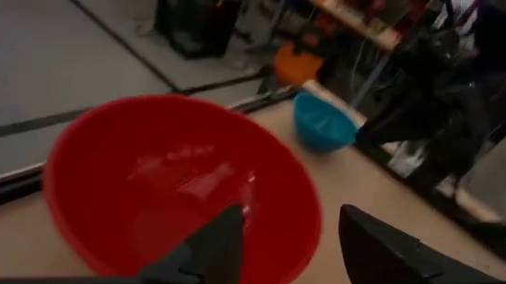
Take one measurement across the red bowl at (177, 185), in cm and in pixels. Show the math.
True size: about 25.3 cm
Edges: (46, 164), (321, 225)
Apparent size = sqrt((321 - 46)^2 + (225 - 164)^2) = 282 px
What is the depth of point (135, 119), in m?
0.32
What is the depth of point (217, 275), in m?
0.07
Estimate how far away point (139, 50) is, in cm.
254.1
